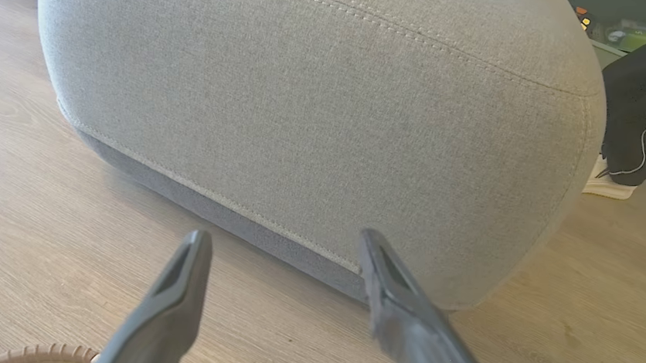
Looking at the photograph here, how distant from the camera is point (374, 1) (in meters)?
0.295

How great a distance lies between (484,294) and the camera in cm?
38.4

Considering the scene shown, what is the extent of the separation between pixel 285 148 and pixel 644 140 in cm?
82.8

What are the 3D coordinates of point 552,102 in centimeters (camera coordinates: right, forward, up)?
(16.4, 28.2, 5.7)

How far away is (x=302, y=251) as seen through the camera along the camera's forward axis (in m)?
0.416

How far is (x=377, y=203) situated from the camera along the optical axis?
1.099 ft

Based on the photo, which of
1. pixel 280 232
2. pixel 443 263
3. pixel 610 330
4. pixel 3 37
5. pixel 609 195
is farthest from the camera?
pixel 609 195

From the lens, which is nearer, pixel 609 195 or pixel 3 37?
pixel 3 37

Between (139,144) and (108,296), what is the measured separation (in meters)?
0.178

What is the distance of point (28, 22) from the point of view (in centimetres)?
79.4

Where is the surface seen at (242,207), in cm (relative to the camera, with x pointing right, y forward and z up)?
(-8.8, 40.5, -2.8)

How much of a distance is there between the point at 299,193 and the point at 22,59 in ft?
2.292

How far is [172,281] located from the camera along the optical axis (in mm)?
84

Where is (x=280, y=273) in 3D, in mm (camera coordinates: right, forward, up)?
(-57, 503, -123)

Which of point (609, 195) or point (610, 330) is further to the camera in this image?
point (609, 195)

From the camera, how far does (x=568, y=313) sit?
607 millimetres

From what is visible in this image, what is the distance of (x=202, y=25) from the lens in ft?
1.054

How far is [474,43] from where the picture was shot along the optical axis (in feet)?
0.936

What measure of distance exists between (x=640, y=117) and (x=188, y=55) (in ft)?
2.895

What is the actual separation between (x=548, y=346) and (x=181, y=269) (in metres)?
0.615

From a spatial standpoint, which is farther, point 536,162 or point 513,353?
point 513,353

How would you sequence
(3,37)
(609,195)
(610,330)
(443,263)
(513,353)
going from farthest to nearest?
(609,195)
(3,37)
(610,330)
(513,353)
(443,263)

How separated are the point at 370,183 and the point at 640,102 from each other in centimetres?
75.3
